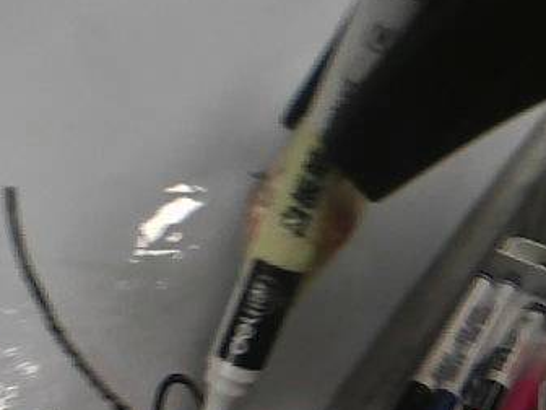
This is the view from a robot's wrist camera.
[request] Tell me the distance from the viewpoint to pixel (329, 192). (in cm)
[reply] 19.7 cm
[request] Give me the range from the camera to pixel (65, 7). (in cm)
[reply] 27.2 cm
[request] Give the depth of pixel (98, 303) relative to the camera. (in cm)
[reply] 25.1 cm
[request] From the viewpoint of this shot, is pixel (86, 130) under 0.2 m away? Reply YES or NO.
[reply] NO
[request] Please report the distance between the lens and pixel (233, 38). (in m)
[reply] 0.317 m
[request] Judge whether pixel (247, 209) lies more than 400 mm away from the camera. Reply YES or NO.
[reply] NO
